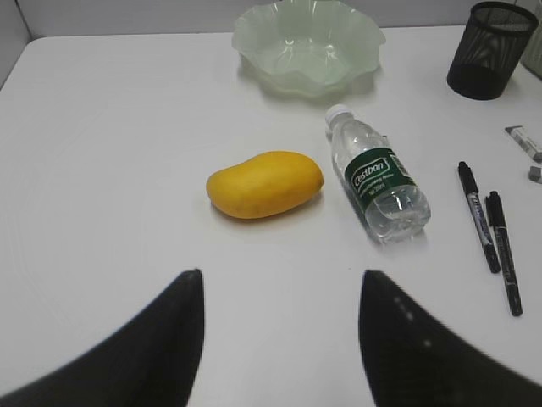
How far is the mango from where the fingertips are? In cm, please. No need to be exact.
28 cm
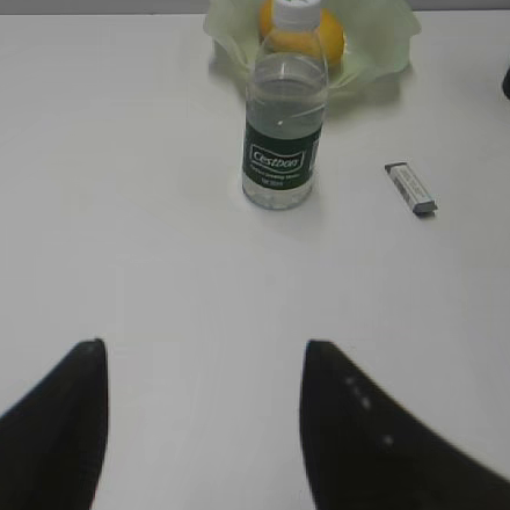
How far is the bottle at [285, 110] from where the fingertips are? In cm, please. No need to be exact.
31 cm
